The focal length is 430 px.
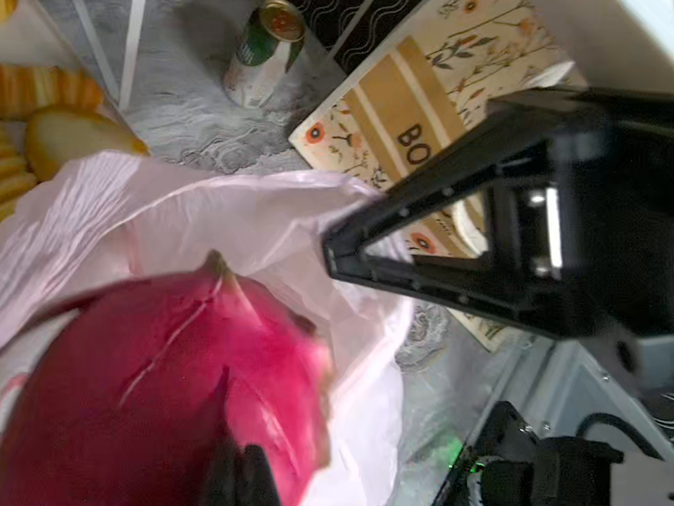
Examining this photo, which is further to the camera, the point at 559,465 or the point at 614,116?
the point at 559,465

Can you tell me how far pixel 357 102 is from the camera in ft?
1.573

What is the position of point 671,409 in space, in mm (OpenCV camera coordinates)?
(437, 194, 721)

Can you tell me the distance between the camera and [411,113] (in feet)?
1.489

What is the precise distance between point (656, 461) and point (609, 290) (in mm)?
335

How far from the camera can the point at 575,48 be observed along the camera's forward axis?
0.153 meters

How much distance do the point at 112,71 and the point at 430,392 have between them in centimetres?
50.2

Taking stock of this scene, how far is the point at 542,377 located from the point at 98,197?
2.072ft

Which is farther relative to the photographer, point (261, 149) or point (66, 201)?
point (261, 149)

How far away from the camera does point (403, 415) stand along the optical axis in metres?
0.516

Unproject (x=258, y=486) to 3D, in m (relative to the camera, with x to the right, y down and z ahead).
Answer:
(-0.015, 0.039, 0.079)

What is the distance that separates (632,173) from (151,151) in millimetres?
422

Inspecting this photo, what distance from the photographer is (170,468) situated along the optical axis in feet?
0.275

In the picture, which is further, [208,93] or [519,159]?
[208,93]

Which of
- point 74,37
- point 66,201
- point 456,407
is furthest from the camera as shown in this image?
point 456,407

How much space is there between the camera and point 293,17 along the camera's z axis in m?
0.455

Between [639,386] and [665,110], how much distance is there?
66 millimetres

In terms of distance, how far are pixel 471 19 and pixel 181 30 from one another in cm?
34.2

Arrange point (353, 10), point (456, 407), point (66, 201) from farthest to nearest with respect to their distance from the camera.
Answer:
point (353, 10), point (456, 407), point (66, 201)

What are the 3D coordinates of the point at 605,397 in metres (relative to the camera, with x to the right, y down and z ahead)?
(0.353, 0.182, 0.707)

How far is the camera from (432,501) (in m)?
0.501

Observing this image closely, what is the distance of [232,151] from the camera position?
49.8 centimetres

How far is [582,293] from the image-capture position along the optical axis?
0.150 m
